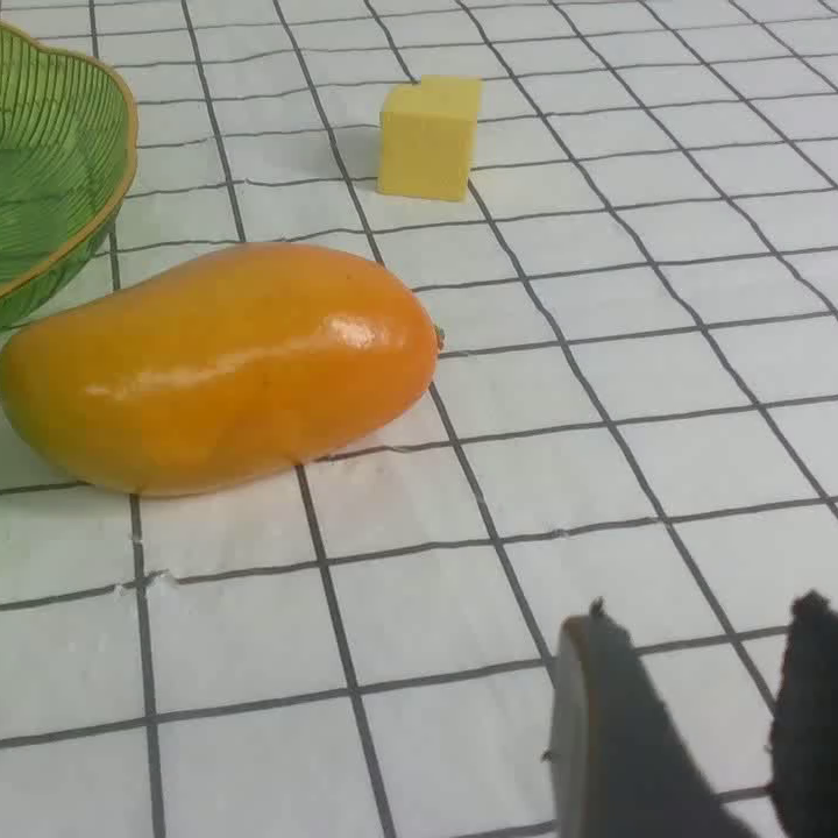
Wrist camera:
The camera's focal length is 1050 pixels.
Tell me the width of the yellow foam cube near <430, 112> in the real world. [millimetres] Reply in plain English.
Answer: That'd be about 36 millimetres.
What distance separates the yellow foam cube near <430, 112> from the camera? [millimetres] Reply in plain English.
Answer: 401 millimetres from the camera.
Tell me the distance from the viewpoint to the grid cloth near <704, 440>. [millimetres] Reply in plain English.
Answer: Roughly 315 millimetres from the viewpoint.
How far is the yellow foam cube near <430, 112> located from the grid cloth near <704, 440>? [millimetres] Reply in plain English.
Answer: I get 166 millimetres.
